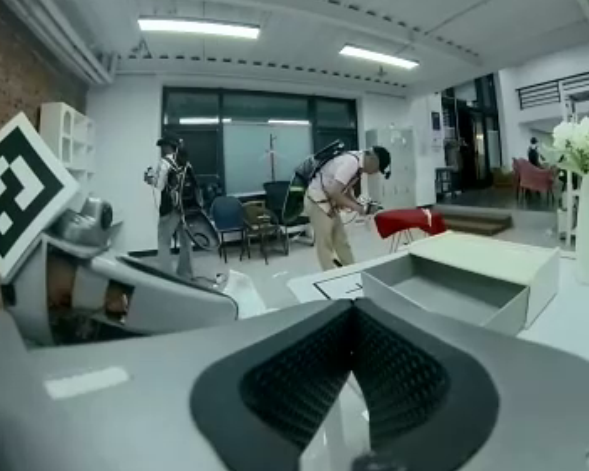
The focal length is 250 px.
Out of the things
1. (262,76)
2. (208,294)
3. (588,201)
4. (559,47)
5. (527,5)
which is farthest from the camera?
(262,76)

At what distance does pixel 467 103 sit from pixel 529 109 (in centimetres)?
118.3

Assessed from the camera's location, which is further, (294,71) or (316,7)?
(294,71)

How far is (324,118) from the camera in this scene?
419.6 cm

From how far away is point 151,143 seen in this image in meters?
3.481

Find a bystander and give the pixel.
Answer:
[341, 193]

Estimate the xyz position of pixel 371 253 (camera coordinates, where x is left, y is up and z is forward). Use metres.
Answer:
(-0.891, -0.236, 2.904)

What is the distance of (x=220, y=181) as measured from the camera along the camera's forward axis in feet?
13.050

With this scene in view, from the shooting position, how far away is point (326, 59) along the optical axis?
10.523 feet

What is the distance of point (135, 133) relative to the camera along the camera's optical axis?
3.378 meters

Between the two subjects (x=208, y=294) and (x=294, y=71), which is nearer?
(x=208, y=294)

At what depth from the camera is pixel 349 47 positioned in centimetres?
224.9

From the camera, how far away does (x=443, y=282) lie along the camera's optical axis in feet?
1.318

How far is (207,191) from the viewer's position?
395.1 centimetres

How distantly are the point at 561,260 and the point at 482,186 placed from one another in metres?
4.614

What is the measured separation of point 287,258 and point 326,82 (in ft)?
9.720

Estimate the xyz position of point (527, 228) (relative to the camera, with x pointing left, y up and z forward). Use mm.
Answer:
(-3048, -72, 2504)

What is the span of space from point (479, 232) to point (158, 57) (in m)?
5.217
